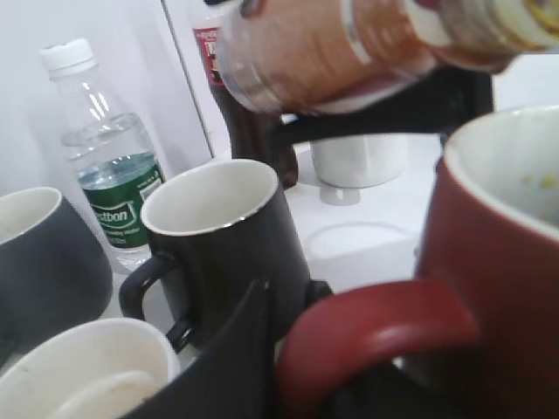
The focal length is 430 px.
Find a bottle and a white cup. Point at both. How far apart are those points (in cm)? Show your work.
Bottle: at (106, 139), depth ≈ 28.1 cm
White cup: at (100, 368), depth ≈ 17.5 cm
Difference in the image plane ≈ 11.4 cm
Depth difference = 28.1 - 17.5 = 10.6 cm
Distance = √(difference in the image plane² + depth difference²) = √(11.4² + 10.6²) = 15.6 cm
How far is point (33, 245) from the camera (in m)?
0.25
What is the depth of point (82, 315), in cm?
27.3
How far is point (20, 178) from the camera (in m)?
0.33
